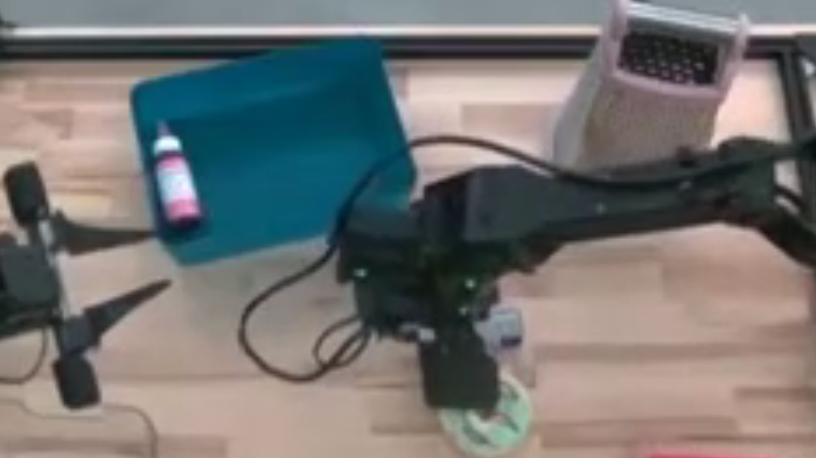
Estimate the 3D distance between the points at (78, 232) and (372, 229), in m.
0.222
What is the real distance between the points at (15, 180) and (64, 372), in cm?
14.7
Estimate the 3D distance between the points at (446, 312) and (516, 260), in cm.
13.7
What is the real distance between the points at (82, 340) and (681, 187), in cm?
44.0
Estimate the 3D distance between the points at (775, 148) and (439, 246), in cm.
24.8
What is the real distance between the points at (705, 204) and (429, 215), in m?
0.213
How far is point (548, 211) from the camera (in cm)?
77.1
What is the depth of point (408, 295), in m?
0.924
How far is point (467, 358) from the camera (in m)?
0.932
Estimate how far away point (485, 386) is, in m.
0.923
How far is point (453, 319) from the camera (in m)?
0.933
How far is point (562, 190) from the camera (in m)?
0.773
